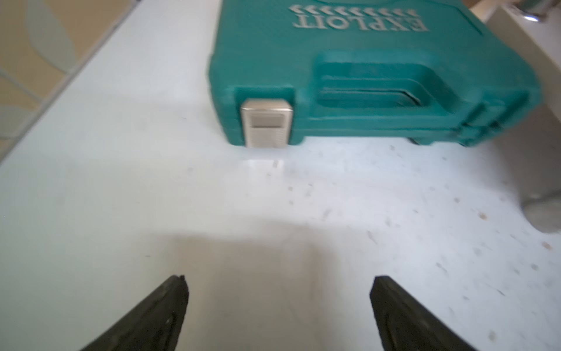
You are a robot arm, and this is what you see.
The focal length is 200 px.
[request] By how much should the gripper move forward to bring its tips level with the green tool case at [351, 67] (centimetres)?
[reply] 10.6cm
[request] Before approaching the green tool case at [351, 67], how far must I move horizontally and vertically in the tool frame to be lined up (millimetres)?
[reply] 55mm right, then 89mm up
